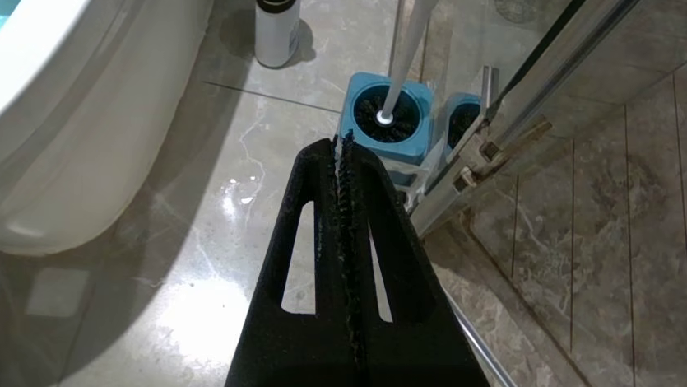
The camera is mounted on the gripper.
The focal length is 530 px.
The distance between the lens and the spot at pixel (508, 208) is 77.9 cm.
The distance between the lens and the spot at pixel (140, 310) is 66.1 cm.
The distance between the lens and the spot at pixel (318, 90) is 82.9 cm.
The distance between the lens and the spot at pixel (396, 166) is 63.0 cm.
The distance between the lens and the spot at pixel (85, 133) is 51.7 cm.
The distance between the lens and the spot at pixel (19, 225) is 56.3 cm.
